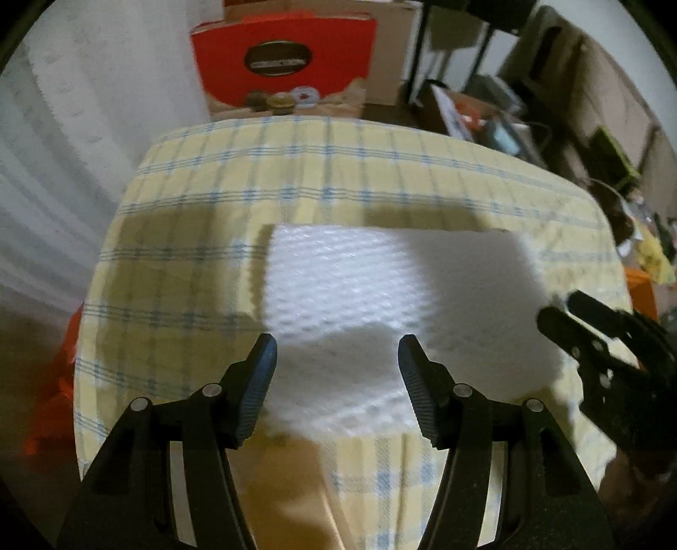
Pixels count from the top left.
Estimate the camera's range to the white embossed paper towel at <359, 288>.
That's 141 mm.

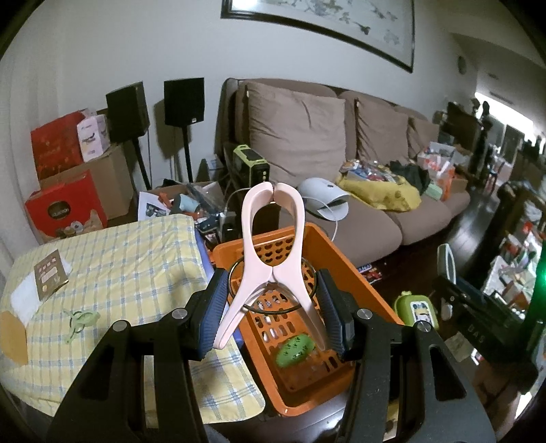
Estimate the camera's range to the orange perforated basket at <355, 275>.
That's 359 mm.

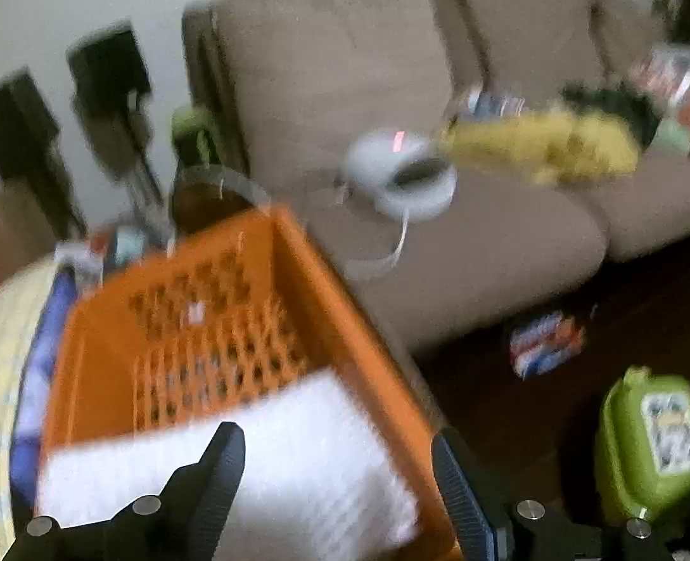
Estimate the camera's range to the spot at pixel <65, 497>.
That's 142 mm.

